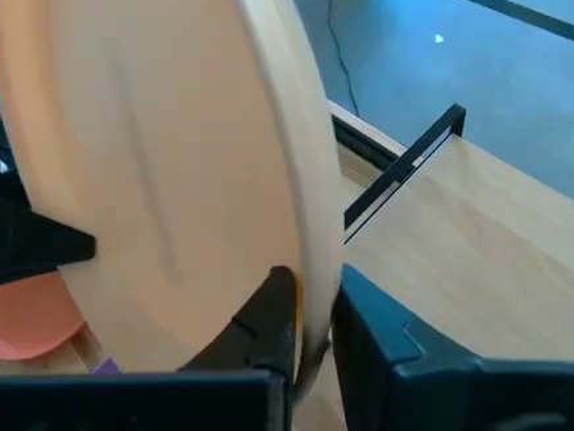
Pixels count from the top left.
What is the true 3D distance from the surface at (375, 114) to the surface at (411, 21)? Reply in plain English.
About 0.52 metres.
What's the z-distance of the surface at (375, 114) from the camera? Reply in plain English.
1.65 metres, roughly.
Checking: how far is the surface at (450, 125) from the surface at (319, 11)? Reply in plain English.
The distance is about 1.86 metres.
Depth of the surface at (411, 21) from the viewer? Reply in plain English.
Looks like 1.85 metres.
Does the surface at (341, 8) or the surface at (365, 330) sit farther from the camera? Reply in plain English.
I think the surface at (341, 8).
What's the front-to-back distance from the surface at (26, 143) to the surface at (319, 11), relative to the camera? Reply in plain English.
It's 1.79 metres farther away.
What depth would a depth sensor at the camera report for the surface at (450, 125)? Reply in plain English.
I'd estimate 0.35 metres.
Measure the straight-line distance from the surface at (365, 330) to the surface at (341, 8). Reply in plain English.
Around 2.14 metres, point to point.
